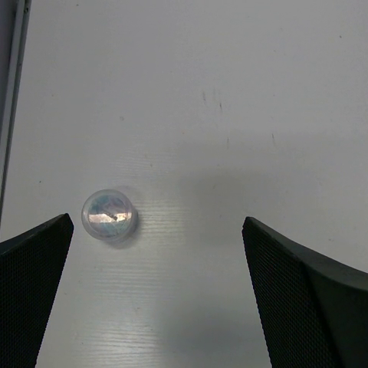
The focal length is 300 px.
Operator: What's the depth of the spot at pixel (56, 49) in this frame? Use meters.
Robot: That's 0.450 m.
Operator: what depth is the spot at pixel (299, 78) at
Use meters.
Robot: The spot at pixel (299, 78) sits about 0.453 m away.
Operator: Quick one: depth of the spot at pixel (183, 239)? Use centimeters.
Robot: Approximately 38.4 cm.
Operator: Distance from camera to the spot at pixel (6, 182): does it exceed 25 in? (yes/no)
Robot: No.
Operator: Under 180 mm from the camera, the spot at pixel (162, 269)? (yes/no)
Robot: No.
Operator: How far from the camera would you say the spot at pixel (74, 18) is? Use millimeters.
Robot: Approximately 467 mm.
